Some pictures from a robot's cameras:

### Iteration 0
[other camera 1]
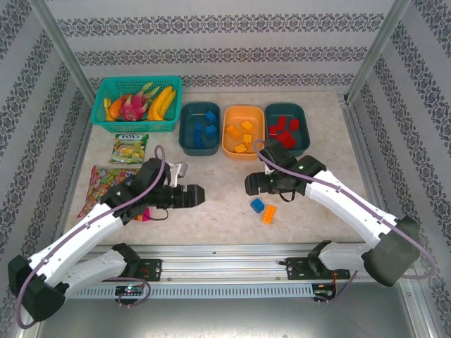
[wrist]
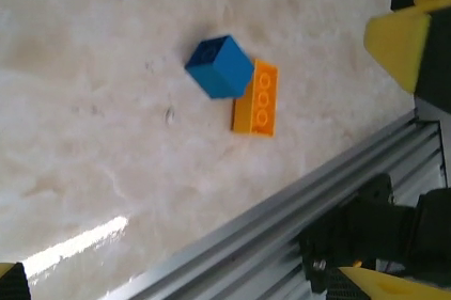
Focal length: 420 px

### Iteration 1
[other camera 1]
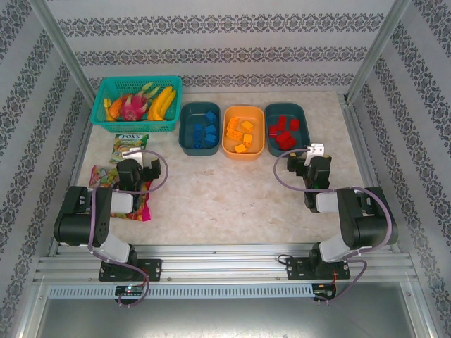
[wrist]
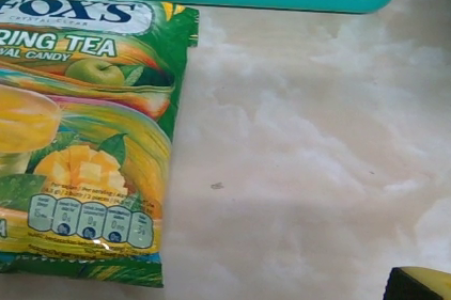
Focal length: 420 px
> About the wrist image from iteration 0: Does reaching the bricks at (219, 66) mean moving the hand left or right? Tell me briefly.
In the photo, the bricks at (219, 66) is found to the right of the gripper.
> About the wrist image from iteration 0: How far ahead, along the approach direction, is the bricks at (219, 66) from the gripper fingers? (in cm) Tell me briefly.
The axial distance from the jaws to the bricks at (219, 66) is 23.3 cm.
